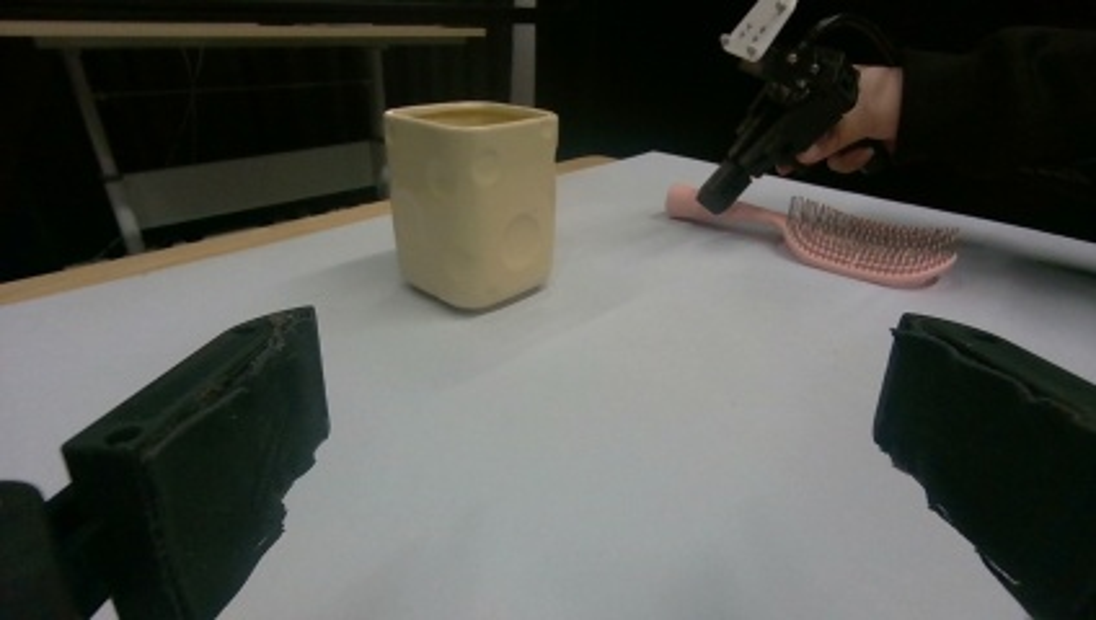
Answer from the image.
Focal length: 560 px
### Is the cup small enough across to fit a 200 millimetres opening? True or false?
true

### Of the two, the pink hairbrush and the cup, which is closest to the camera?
That would be the cup.

